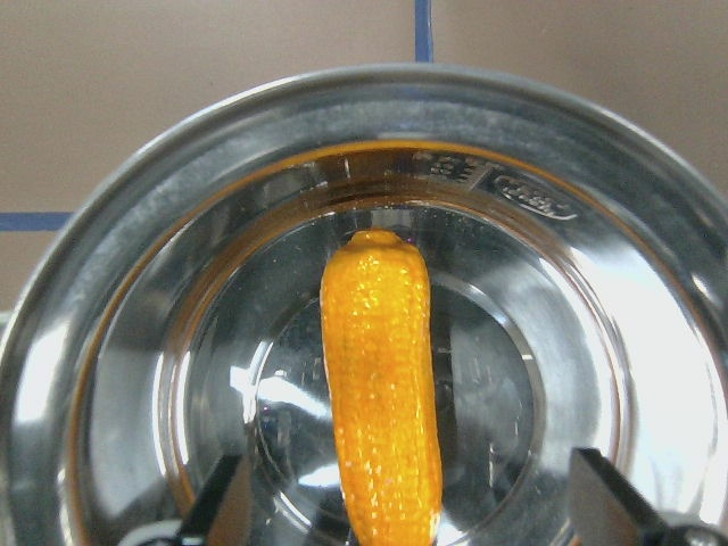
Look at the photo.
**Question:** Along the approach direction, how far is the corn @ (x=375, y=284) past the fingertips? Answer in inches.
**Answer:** 2.1 inches from the fingertips.

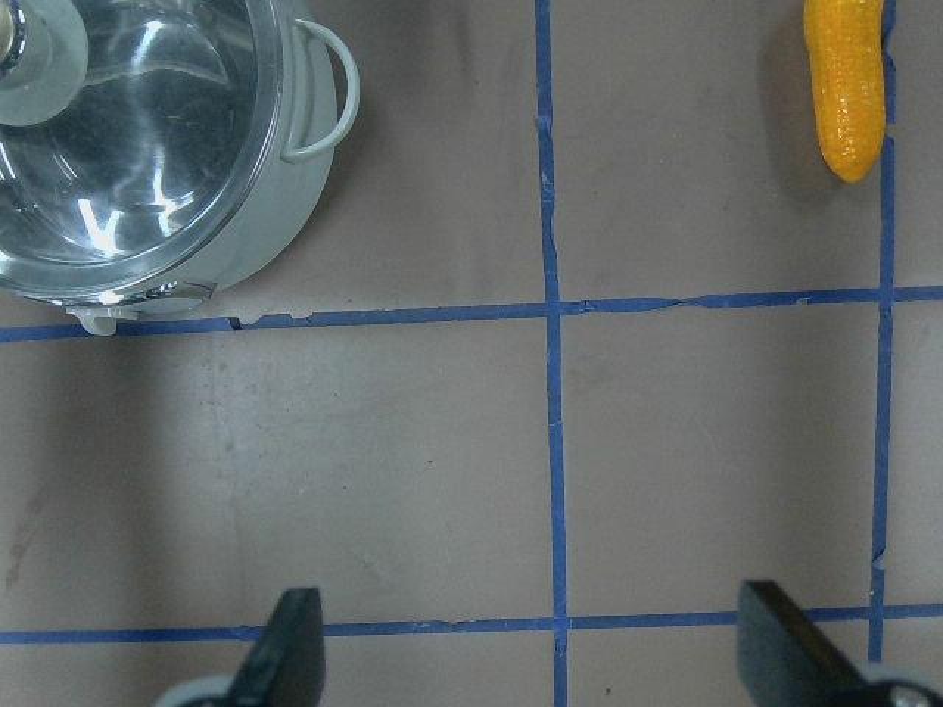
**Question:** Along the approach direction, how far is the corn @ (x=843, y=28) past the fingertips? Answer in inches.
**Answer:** 11.4 inches from the fingertips.

